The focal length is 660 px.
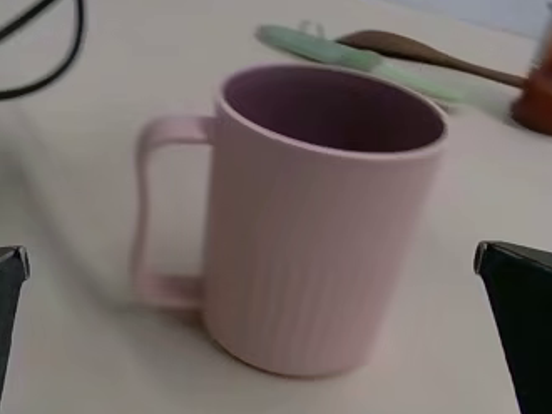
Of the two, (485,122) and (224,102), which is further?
(485,122)

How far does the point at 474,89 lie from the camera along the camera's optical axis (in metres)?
0.580

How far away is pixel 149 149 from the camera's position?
21.9 centimetres

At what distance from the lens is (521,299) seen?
0.302ft

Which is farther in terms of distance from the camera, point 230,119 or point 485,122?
point 485,122

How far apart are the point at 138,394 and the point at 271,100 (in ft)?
0.395

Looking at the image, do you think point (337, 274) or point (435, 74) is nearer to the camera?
point (337, 274)

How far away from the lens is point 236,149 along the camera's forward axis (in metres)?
0.212

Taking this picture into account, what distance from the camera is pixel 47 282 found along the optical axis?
0.266 meters

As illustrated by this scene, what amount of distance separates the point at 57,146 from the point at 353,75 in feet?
0.614

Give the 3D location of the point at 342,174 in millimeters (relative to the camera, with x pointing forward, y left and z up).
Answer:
(200, -19, 10)

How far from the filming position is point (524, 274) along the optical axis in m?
0.092

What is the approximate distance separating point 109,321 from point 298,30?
417 millimetres

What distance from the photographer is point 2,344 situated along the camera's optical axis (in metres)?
0.088

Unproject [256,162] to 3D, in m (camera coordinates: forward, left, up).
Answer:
(0.209, 0.006, 0.014)

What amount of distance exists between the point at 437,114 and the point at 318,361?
0.319ft

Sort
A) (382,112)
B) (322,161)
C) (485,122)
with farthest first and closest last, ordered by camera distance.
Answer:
1. (485,122)
2. (382,112)
3. (322,161)

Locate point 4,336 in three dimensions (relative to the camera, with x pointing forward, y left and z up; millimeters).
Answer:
(88, 38, -18)

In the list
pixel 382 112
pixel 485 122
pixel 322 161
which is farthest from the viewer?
pixel 485 122

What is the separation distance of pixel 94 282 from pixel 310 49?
14.13 inches

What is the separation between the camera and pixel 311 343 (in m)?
0.236

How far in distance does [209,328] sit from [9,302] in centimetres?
16.6

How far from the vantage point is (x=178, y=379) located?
23.3 cm
